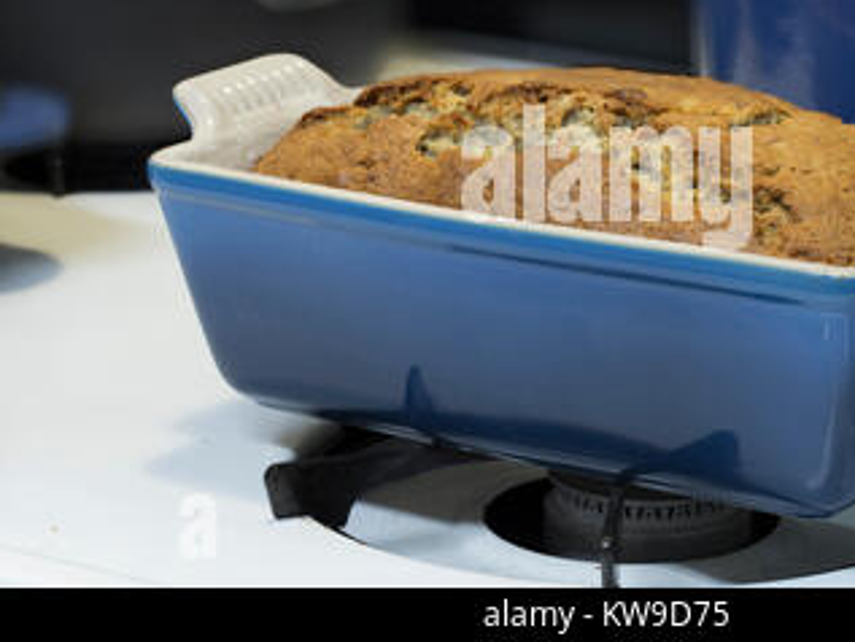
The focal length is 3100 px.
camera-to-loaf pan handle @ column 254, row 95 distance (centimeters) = 101.3
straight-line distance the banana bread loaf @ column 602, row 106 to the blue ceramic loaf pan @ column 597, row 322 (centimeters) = 10.1
